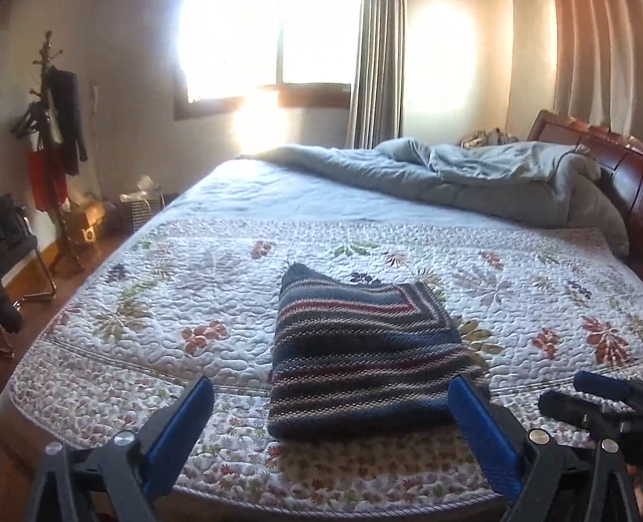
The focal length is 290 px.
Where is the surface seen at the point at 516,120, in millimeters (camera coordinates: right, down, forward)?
(1536, -1186, 1761)

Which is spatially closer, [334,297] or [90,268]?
[334,297]

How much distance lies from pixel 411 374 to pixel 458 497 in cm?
16.9

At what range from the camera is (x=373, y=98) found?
1.81 meters

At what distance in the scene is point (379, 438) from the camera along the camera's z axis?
293 mm

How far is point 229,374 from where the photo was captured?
37.2 centimetres

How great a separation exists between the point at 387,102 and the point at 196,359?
6.634ft

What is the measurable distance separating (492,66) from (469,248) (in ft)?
6.88

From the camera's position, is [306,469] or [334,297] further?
[334,297]

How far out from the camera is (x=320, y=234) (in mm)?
828

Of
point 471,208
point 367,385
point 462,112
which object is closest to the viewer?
point 367,385

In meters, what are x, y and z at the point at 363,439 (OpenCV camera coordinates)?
(0.048, 0.207, 0.292)

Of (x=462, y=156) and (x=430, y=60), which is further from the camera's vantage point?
(x=430, y=60)

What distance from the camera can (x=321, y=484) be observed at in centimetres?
24.3

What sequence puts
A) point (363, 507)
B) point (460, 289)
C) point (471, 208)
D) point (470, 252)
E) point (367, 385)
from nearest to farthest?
point (363, 507) → point (367, 385) → point (460, 289) → point (470, 252) → point (471, 208)

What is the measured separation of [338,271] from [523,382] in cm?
43.3

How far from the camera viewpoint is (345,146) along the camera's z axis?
2022mm

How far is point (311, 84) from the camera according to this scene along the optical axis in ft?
6.32

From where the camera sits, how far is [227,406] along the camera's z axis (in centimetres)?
33.0

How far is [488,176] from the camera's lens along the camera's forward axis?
98.5 centimetres

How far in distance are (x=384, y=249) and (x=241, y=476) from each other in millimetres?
618

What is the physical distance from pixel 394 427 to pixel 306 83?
2265 millimetres

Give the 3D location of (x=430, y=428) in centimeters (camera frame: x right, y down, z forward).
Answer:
(13.6, 20.5, 30.1)
